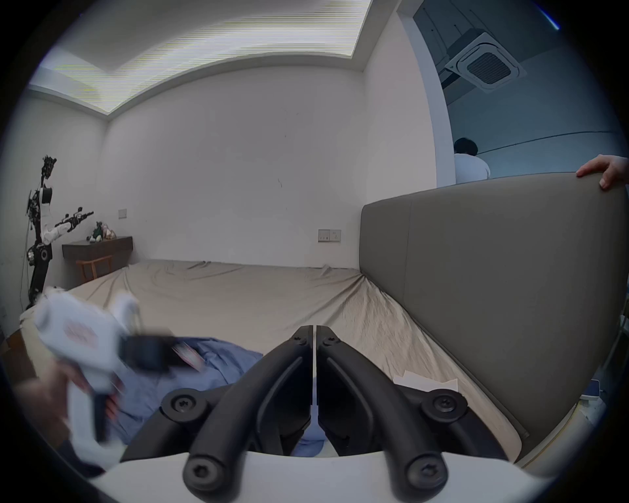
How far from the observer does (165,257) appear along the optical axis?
1.41 m

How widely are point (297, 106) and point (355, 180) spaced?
2.681ft

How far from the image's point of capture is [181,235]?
1392 mm

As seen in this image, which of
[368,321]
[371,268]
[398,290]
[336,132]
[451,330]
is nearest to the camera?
[451,330]

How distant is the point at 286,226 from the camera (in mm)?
1437

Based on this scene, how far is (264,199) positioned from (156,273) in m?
1.00

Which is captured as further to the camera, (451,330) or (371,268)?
(371,268)

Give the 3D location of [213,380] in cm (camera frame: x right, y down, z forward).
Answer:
(-24.1, 30.7, 33.4)

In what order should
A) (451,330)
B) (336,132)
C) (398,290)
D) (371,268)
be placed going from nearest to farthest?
(451,330), (398,290), (371,268), (336,132)

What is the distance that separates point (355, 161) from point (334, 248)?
2.399 feet

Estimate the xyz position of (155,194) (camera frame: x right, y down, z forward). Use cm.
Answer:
(-152.3, -55.3, 130.2)

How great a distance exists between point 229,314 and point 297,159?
1207 mm

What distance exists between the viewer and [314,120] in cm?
129.7

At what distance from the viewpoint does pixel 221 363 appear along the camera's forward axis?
40.1 centimetres

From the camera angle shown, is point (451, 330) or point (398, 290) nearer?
point (451, 330)

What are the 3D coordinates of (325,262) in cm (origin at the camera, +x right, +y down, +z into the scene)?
(9.0, 8.2, 150.4)

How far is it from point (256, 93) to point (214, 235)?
4.388 feet

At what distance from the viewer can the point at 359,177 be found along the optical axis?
1401 millimetres

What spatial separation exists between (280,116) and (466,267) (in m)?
1.62

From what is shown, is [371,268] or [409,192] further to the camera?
[371,268]

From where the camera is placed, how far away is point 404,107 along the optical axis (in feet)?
2.40

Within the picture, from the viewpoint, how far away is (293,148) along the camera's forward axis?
1.33 m

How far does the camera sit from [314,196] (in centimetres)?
141.0
